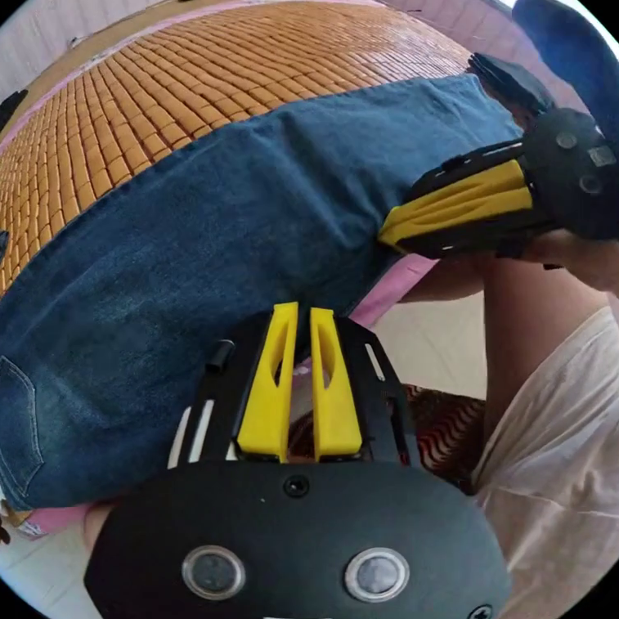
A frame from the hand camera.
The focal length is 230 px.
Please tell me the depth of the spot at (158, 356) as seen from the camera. About 155 millimeters.
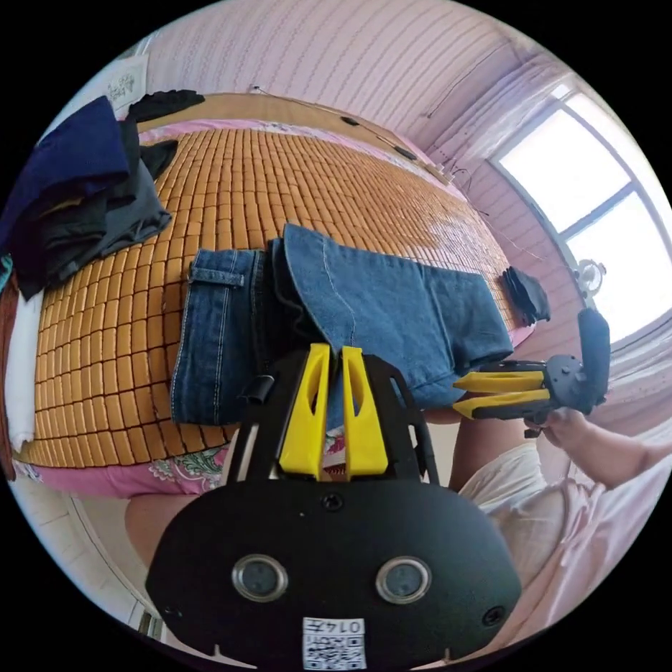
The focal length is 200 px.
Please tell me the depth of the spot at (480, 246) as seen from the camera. About 836 millimeters.
